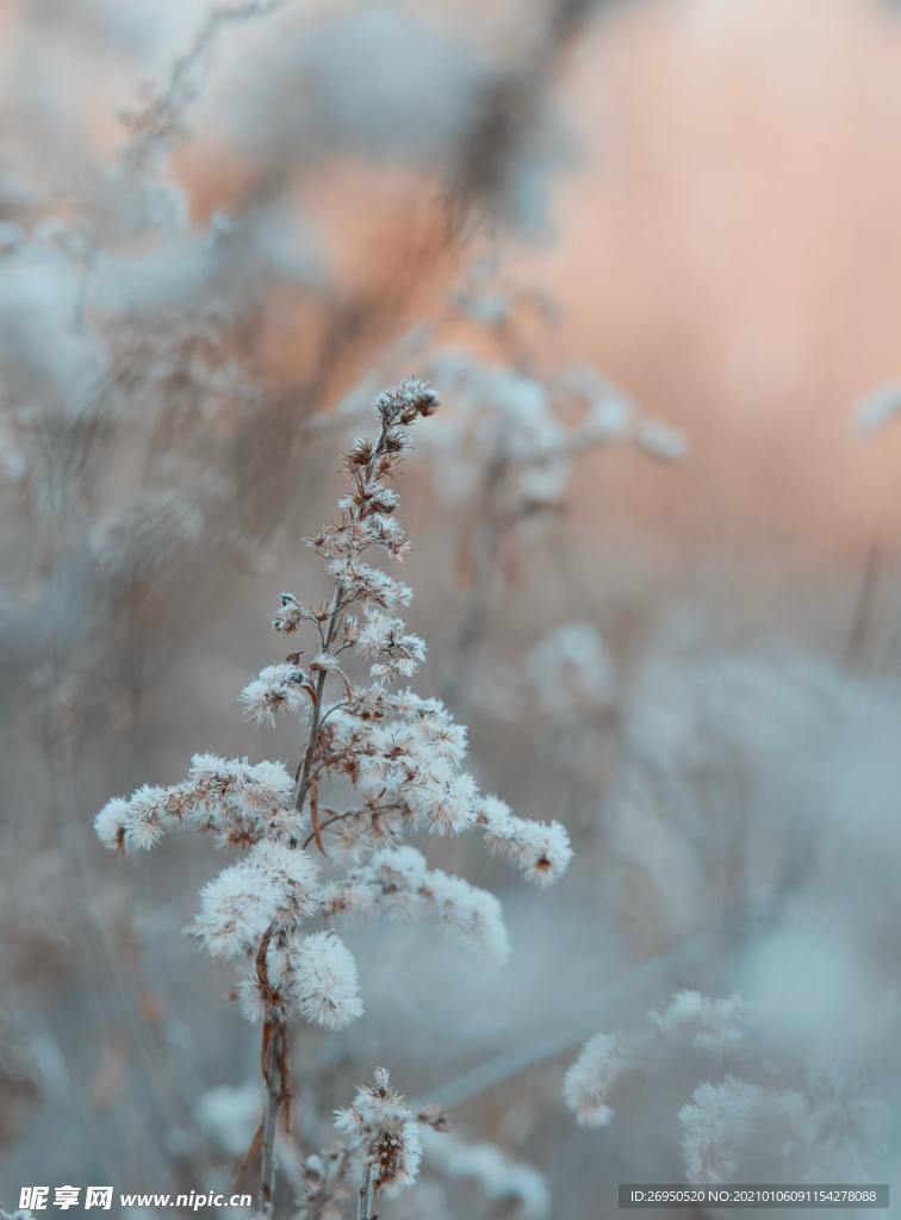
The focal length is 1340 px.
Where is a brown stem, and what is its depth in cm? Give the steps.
Location: (274, 1015)
Edges: (262, 1211), (385, 429)
Size in the image = √((385 - 262)² + (1211 - 429)²) = 792 px
Actual size ≈ 12.0 cm
Depth = focal length × actual size / size in the image = 1340 × 12.0 / 792 = 20.3 cm
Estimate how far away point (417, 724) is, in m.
0.213
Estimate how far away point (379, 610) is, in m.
0.216
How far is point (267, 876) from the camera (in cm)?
19.7
